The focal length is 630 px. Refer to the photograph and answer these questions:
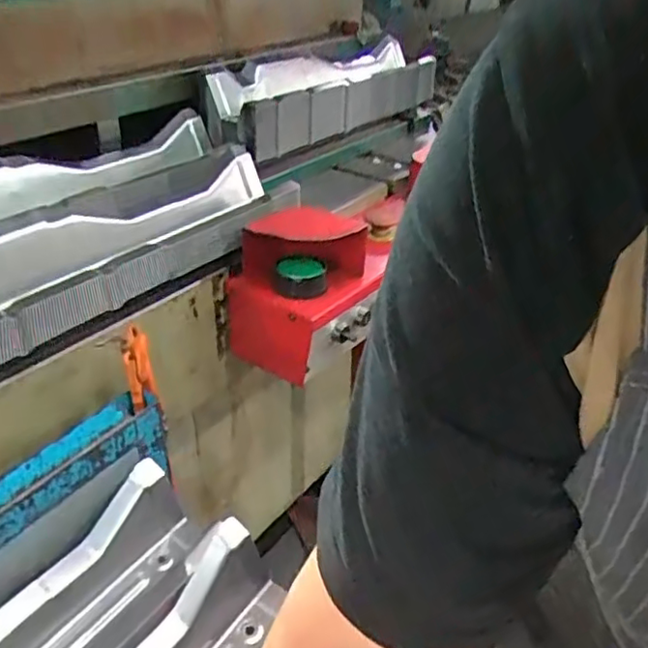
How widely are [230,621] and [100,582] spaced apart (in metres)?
0.139

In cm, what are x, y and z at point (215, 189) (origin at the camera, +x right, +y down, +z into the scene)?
(-16.1, -19.9, 93.0)

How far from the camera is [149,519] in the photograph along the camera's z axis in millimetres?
693

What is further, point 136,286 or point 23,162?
point 23,162

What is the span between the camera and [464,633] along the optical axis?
0.254 metres

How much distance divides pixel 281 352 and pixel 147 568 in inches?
12.49

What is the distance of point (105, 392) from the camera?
80.4cm

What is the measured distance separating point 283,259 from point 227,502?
663mm

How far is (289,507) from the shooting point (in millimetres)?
1488

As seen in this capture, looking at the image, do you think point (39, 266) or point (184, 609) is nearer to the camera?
point (184, 609)

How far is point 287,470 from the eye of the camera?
1.430 meters

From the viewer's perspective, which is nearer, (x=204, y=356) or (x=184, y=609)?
(x=184, y=609)

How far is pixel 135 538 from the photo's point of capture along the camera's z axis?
0.679m

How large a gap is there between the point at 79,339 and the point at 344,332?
1.206 feet

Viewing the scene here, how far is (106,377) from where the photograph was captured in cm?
78.8

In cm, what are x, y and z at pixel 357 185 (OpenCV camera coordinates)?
(6.6, -27.6, 125.3)

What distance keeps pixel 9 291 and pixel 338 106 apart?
2.369 ft

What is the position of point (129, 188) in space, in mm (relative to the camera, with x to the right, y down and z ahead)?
(-270, -188, 872)

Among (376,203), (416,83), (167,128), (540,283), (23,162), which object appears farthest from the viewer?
(416,83)

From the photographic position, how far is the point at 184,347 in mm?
882

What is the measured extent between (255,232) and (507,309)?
0.684m

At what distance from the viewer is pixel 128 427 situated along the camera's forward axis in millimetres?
675

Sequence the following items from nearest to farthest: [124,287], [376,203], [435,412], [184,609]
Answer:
[435,412], [184,609], [124,287], [376,203]
